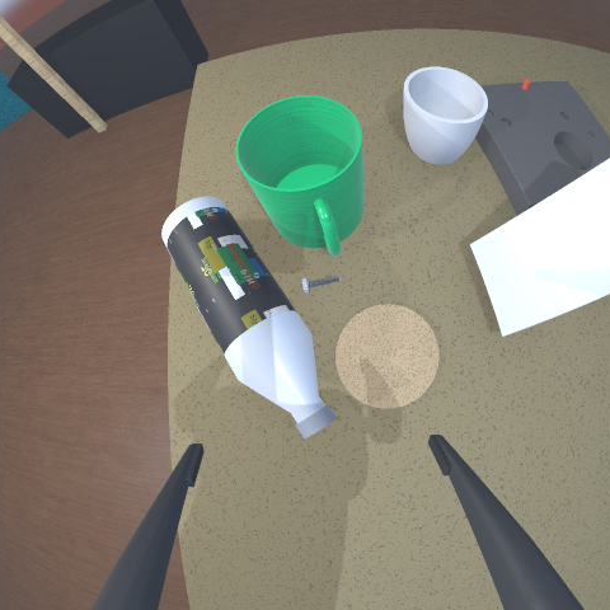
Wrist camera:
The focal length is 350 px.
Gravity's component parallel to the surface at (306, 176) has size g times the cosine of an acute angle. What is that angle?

about 90°

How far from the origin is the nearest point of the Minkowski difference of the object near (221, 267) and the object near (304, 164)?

about 2.8 centimetres

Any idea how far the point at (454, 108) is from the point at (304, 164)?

about 17.7 centimetres

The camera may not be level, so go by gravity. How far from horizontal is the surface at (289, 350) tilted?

about 40°

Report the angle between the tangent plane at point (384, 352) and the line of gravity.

about 90°

